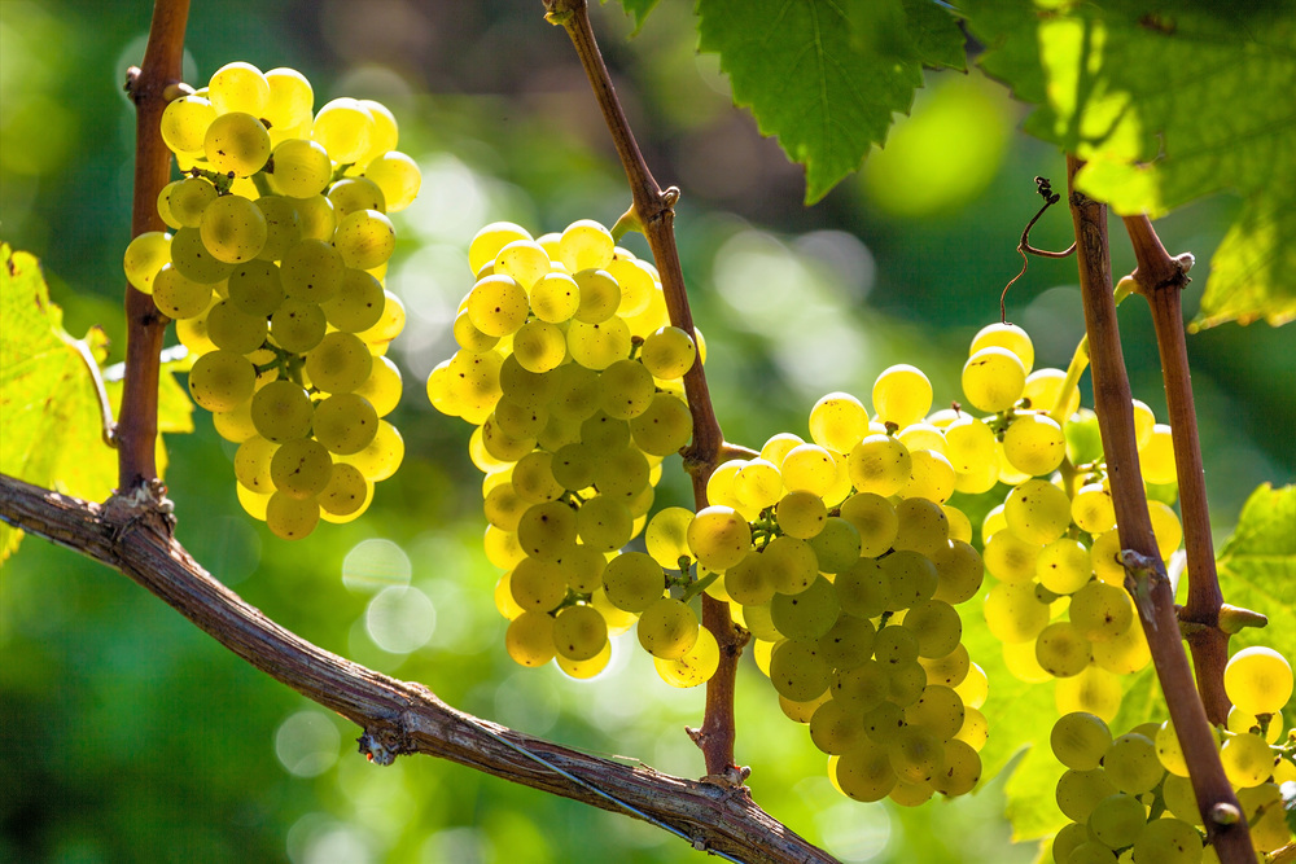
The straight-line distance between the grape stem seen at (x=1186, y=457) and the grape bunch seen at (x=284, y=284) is 233 mm.
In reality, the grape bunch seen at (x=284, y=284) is 67 mm wide.
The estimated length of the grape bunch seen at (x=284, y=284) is 124 mm.
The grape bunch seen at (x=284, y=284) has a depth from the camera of 380 mm.
